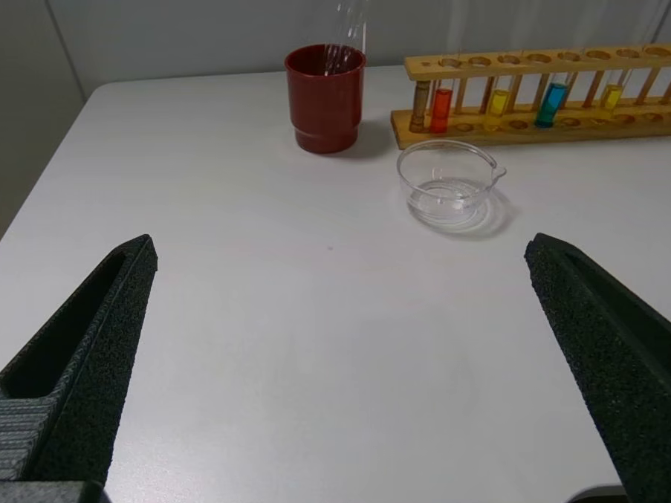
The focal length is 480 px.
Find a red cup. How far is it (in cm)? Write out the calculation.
Location: (322, 95)
Opposite edges: (325, 44), (325, 153)
Size in the image = 153 - 44 = 109 px
Physical size ≈ 11.3 cm
Distance from the camera = focal length * physical size / size in the image = 480 * 11.3 / 109 = 49.8 cm
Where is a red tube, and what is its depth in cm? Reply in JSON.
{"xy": [441, 97], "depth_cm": 49.4}
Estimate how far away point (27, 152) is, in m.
0.772
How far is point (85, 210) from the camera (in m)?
0.467
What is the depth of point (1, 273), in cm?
41.2
